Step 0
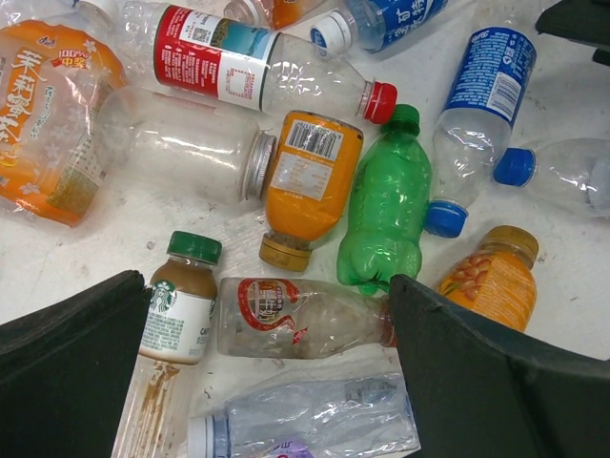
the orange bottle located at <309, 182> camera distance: 29.6 cm
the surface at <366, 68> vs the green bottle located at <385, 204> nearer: the green bottle located at <385, 204>
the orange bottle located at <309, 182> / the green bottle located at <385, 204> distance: 5.9 cm
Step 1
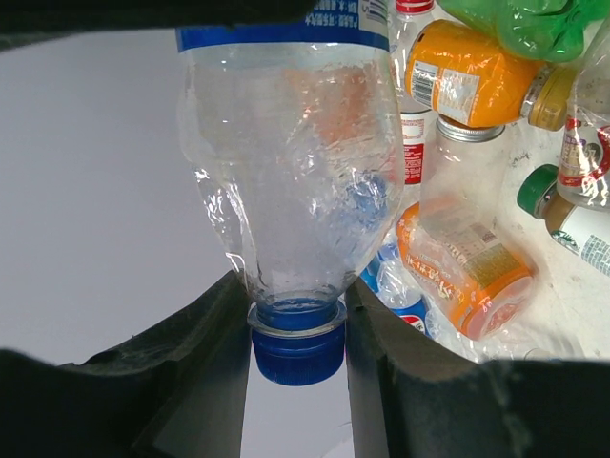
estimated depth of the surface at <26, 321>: 63.2 cm
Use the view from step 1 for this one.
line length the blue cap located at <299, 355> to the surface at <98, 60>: 70.3 cm
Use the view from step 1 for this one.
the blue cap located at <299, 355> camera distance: 10.5 cm
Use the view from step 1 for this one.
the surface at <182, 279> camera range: 70.3 cm
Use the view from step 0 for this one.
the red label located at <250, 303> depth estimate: 28.1 cm
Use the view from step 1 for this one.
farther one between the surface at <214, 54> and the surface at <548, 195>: the surface at <548, 195>
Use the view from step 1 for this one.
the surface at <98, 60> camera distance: 65.3 cm
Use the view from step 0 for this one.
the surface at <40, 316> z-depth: 9.4 cm
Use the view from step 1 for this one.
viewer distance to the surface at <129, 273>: 67.7 cm
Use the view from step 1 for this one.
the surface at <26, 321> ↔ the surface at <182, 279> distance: 23.7 cm
